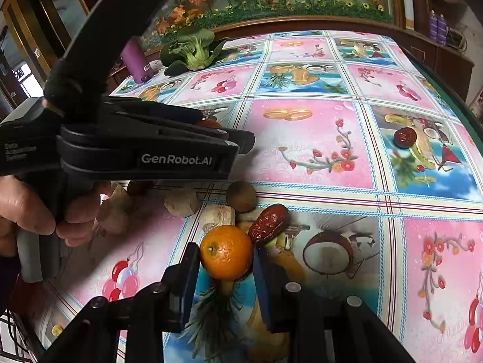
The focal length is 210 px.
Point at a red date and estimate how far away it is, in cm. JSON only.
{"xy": [269, 222], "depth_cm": 12.2}
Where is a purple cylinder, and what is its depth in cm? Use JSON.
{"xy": [136, 60], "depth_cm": 42.4}
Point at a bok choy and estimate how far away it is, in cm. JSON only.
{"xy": [194, 52], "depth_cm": 33.9}
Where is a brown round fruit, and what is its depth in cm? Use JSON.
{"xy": [241, 197], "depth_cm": 13.4}
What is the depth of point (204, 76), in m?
0.339
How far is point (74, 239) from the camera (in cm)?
11.2
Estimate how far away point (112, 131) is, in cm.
7.1
